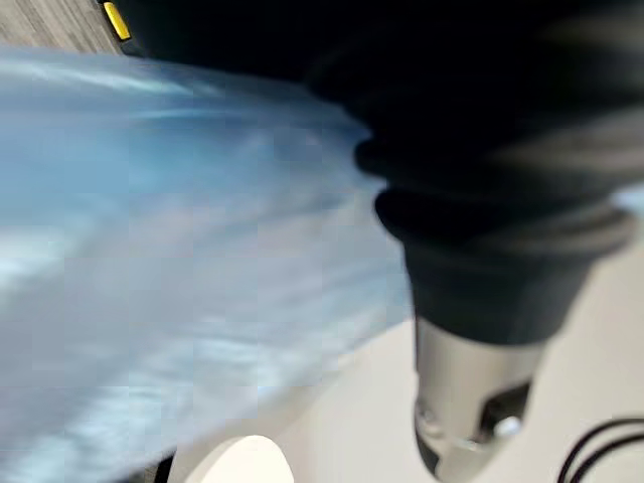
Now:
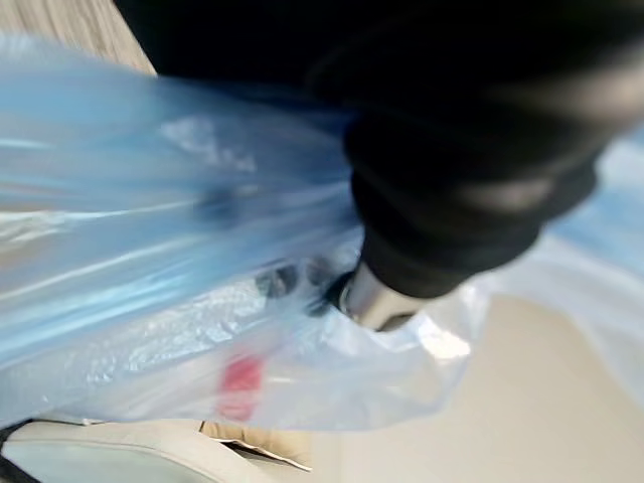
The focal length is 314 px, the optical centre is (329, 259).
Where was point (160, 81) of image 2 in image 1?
moved
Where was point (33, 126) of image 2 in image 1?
out of view
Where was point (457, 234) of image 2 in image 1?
on the gripper
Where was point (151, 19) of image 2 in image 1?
on the gripper
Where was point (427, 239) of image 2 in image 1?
on the gripper
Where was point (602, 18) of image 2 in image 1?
on the gripper
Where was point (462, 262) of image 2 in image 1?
on the gripper
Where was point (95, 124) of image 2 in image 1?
out of view
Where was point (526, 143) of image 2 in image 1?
on the gripper
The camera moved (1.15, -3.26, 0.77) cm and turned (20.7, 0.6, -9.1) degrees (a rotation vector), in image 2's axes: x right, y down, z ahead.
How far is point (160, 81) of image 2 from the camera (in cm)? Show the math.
Same point in image 1: it moved, so can't triangulate
Depth by eye ≈ 9.9 cm
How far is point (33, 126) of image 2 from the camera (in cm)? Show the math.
Same point in image 1: out of view, so can't triangulate
Depth by eye ≈ 9.9 cm
